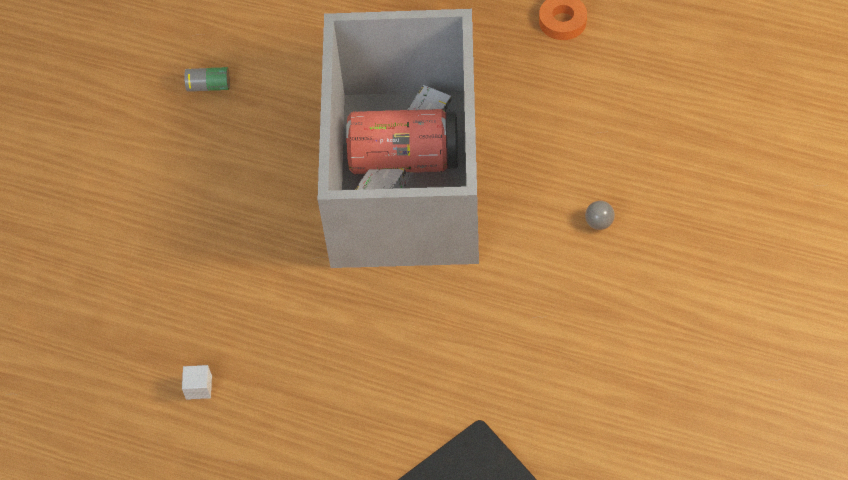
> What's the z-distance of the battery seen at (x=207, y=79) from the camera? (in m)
From the lens, the battery seen at (x=207, y=79) is about 2.22 meters away.
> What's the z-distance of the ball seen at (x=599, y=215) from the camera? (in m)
From the lens, the ball seen at (x=599, y=215) is about 2.06 meters away.
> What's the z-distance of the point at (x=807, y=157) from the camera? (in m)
From the lens, the point at (x=807, y=157) is about 2.13 meters away.
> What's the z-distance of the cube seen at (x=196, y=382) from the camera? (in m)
From the lens, the cube seen at (x=196, y=382) is about 1.96 meters away.
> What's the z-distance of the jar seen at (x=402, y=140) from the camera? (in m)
From the lens, the jar seen at (x=402, y=140) is about 2.08 meters away.
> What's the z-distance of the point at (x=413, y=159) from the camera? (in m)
From the lens, the point at (x=413, y=159) is about 2.09 meters away.
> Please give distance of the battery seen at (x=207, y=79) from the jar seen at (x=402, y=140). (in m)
Measured point to point, the battery seen at (x=207, y=79) and the jar seen at (x=402, y=140) are 0.33 meters apart.
